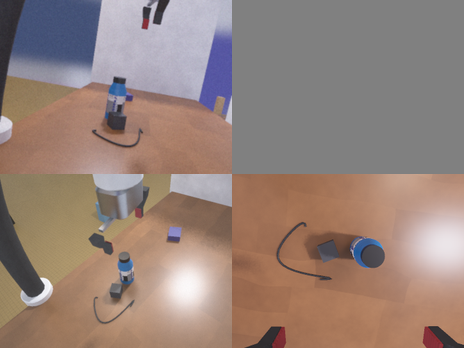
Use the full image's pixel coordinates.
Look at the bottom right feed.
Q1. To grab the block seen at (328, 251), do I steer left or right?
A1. left

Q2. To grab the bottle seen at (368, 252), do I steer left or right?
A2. right

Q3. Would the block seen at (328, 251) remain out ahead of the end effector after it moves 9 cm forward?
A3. yes

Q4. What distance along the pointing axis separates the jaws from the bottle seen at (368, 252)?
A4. 4.7 in

